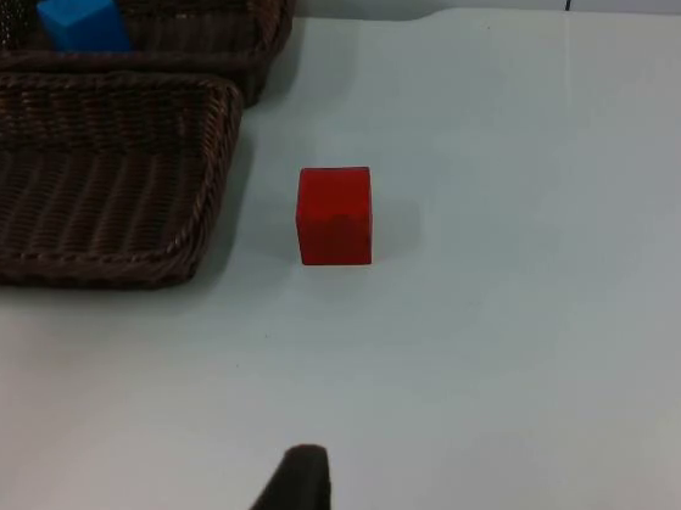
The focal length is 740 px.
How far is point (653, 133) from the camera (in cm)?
59.8
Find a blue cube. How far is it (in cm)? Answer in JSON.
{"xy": [79, 17], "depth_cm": 61.0}
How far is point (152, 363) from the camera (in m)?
0.472
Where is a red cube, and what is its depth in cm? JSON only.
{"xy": [334, 196], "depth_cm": 49.3}
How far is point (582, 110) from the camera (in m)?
0.621
